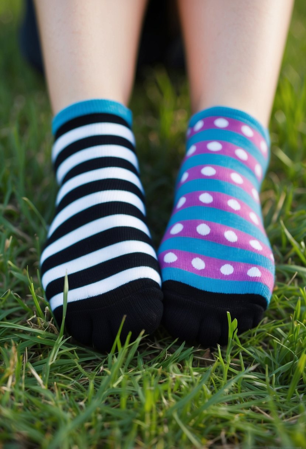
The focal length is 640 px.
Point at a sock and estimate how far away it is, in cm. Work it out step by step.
Position in the image: (99, 229)
Edge pixels: (90, 101), (108, 349)
Span in the image = √((108 − 90)² + (349 − 101)²) = 249 px
True span ≈ 19.0 cm
Distance from the camera = focal length × true span / span in the image = 640 × 19.0 / 249 = 48.8 cm
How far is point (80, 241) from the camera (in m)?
0.489
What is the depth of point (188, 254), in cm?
48.4
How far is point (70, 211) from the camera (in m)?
0.509
